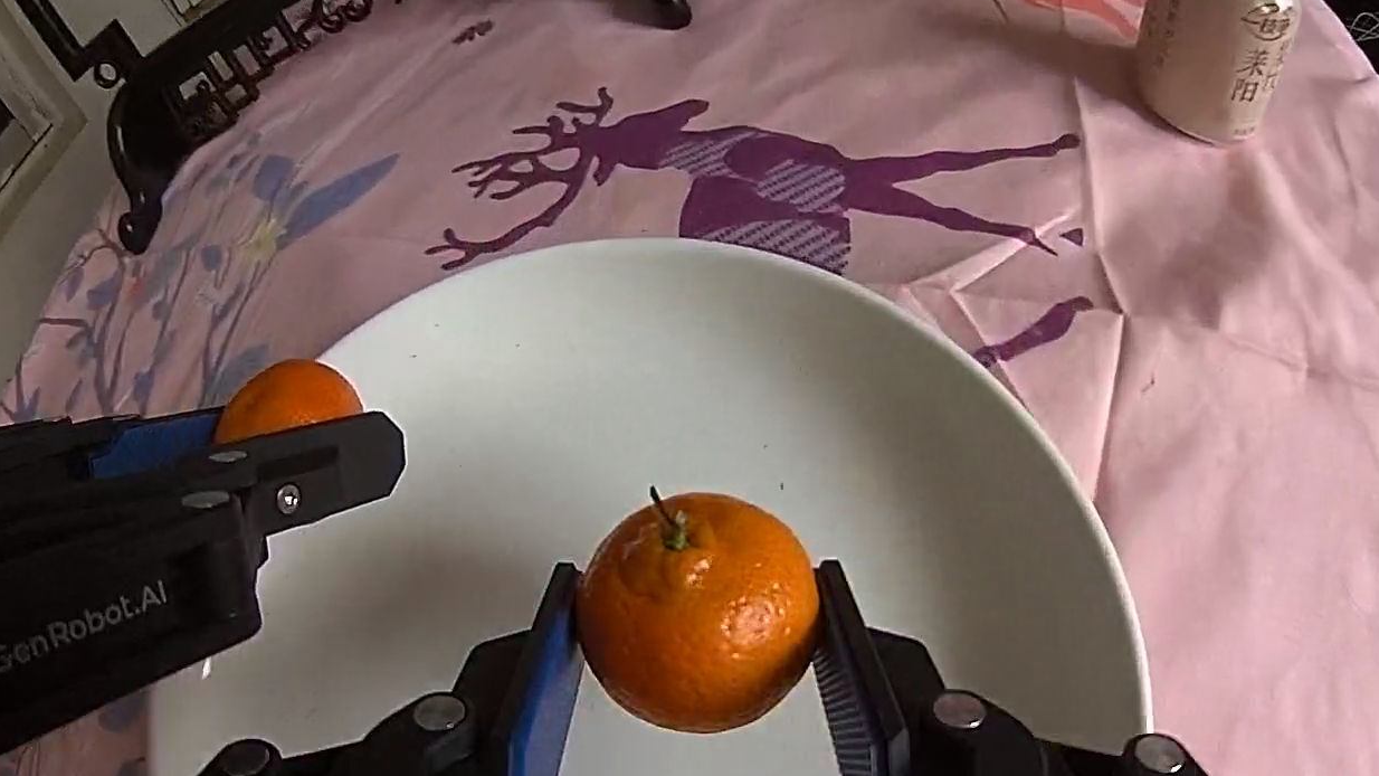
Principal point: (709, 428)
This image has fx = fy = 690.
<question>Find the mandarin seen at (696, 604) in the camera frame (x right, y up, z forward) and report its coordinates in cm.</question>
<answer>(-0.1, -3.0, 10.2)</answer>
